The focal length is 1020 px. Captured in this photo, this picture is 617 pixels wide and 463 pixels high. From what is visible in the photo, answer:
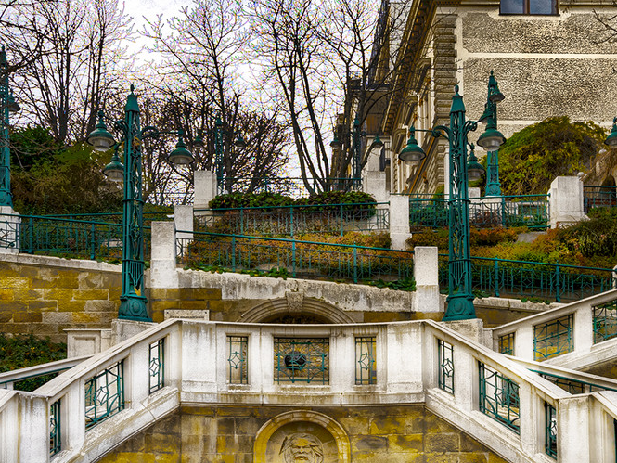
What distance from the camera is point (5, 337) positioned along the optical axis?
1922 centimetres

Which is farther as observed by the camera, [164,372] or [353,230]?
[353,230]

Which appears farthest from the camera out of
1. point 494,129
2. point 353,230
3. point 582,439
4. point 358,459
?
point 353,230

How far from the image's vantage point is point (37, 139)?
33.7 metres

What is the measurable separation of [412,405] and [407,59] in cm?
3318

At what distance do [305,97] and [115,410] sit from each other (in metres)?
32.2

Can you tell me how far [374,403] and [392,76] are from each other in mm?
35927

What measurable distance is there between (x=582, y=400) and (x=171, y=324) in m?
4.51

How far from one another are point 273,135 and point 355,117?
225 inches

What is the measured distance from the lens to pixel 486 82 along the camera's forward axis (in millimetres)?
37367

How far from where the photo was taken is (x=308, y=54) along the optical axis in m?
42.1

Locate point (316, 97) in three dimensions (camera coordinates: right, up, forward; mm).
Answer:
(346, 5676, 42956)

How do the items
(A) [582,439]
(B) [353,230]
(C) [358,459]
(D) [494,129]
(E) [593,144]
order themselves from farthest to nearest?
(E) [593,144] > (B) [353,230] > (D) [494,129] > (C) [358,459] > (A) [582,439]

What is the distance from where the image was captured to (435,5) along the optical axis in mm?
37025

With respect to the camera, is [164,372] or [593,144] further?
[593,144]

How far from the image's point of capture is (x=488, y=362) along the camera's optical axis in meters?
10.9

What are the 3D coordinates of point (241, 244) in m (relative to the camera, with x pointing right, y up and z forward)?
(-1.48, -0.27, 22.55)

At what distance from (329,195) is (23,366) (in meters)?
16.9

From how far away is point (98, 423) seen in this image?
10519 millimetres

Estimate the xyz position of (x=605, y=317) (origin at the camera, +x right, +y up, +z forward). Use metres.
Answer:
(4.31, -1.24, 14.96)

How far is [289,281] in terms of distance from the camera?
19653 millimetres

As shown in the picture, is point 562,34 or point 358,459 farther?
point 562,34

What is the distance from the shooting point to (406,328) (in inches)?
462
